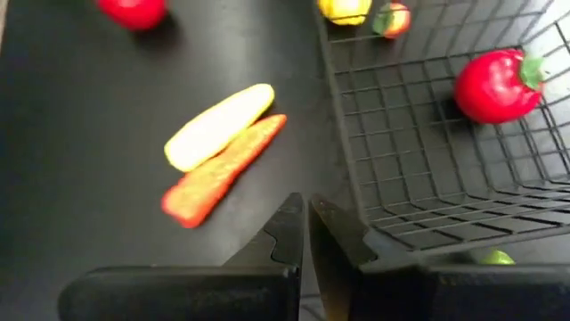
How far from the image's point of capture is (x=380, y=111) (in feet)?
1.021

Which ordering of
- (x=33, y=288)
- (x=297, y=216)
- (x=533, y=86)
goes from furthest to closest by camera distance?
(x=33, y=288) → (x=533, y=86) → (x=297, y=216)

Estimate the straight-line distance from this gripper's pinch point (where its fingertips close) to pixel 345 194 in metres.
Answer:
0.188

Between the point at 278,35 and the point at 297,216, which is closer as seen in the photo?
the point at 297,216

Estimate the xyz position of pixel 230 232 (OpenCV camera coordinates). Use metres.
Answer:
(-0.052, 0.072, 0.282)

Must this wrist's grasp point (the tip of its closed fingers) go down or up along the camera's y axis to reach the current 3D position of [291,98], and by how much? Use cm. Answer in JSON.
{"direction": "up", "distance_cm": 8.3}

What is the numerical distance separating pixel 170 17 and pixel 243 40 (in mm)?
95

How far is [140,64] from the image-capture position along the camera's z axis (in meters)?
0.329

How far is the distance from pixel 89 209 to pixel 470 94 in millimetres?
385

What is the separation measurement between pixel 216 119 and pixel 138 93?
11.3 centimetres

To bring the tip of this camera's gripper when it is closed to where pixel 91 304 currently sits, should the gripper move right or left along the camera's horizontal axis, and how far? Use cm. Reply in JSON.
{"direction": "left", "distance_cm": 3.4}

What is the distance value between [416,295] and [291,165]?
0.854ft

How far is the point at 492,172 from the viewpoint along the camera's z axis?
0.292 metres

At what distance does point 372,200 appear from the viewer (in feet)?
0.946

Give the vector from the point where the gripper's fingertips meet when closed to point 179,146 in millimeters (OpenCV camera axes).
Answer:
(-106, -29, 157)

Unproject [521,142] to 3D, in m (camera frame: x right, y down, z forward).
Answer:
(0.248, -0.016, 0.299)

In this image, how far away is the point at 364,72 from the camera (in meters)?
0.323

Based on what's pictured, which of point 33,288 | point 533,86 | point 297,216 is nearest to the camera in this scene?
point 297,216

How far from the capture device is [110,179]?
0.973 ft

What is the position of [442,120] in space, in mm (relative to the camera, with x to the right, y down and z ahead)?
(168, -39, 305)

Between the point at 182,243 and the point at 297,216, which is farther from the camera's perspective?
the point at 182,243

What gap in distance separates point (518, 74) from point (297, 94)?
20.0 cm

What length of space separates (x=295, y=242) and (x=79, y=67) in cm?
37.4

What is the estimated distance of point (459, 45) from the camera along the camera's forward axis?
0.331 meters

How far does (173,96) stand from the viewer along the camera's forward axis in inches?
12.55

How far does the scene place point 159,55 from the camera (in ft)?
1.089

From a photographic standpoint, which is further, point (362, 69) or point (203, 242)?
point (362, 69)
